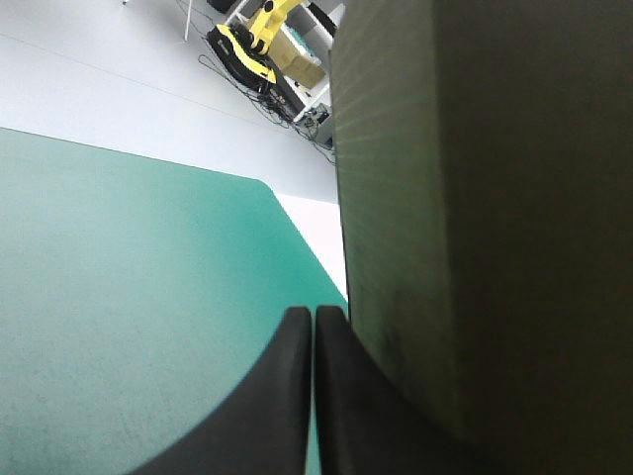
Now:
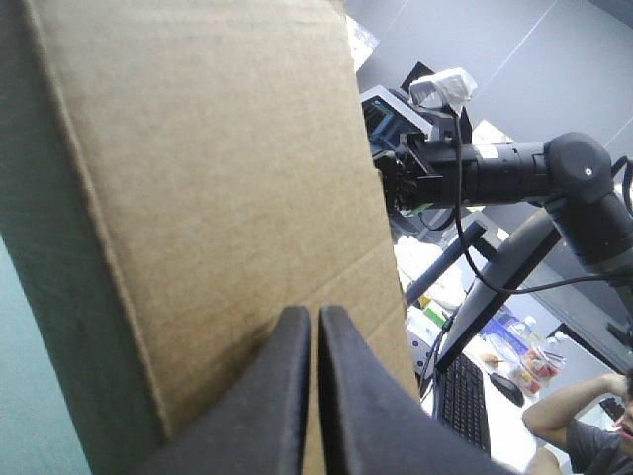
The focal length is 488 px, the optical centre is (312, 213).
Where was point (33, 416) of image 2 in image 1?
[119, 379]
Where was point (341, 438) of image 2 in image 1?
on the gripper
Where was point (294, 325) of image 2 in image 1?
on the gripper
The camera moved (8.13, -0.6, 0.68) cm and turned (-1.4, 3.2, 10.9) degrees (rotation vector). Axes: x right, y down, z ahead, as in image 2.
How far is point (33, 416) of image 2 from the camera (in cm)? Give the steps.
Match in image 1: (119, 379)
Lens distortion: small
Without the rotation = (119, 379) rotated by (1.4, -3.2, -10.9) degrees = (123, 406)
Disparity in x = 123 − 33 = 90 px
Pixels from centre = 123 − 312 = -189 px
Depth = (focal length × move right − pixels from centre × move ahead) ÷ disparity = (488 × 8.13 − (-189) × 0.68) ÷ 90 = (3967.44 − (-128.52)) ÷ 90 = 4095.96 ÷ 90 = 45.5 cm
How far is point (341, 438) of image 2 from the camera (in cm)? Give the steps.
Match in image 1: it moves with the camera, so can't triangulate
Depth ≈ 6.9 cm
